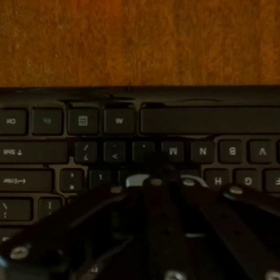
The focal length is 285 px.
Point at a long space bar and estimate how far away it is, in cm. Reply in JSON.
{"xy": [228, 120], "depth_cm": 18.4}
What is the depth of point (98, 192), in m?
0.118
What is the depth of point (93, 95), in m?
0.191
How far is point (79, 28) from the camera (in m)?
0.201
